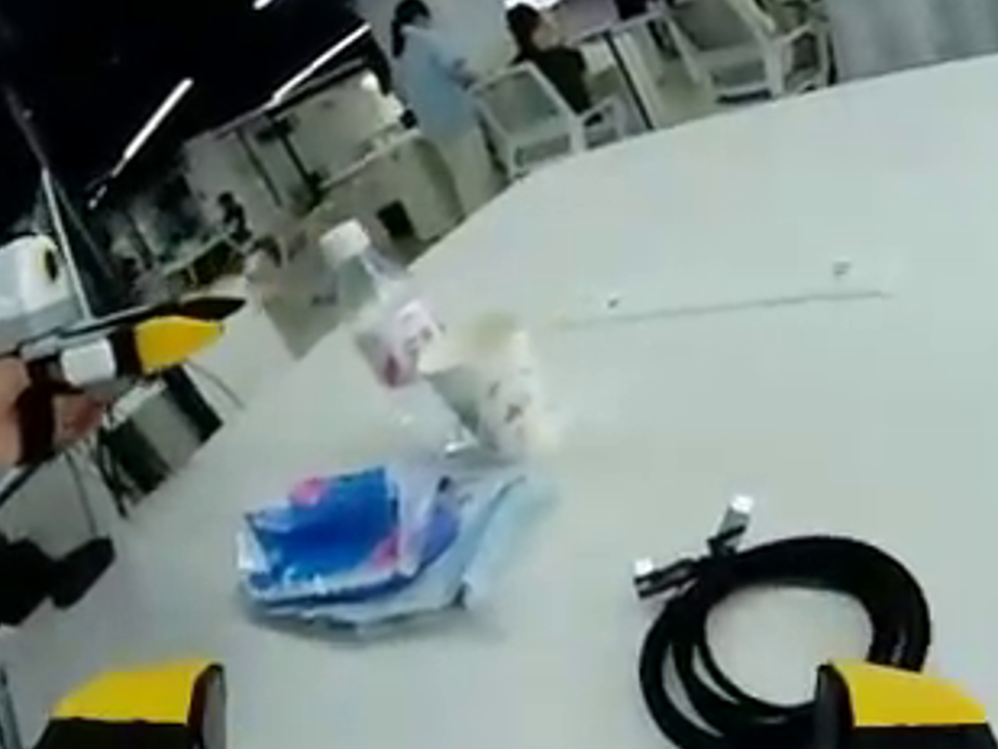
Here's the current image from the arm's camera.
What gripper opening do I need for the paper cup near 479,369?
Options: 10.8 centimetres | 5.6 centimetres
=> 5.6 centimetres
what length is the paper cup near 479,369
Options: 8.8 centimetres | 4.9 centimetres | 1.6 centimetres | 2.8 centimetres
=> 8.8 centimetres
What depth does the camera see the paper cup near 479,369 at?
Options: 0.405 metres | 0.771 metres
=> 0.405 metres
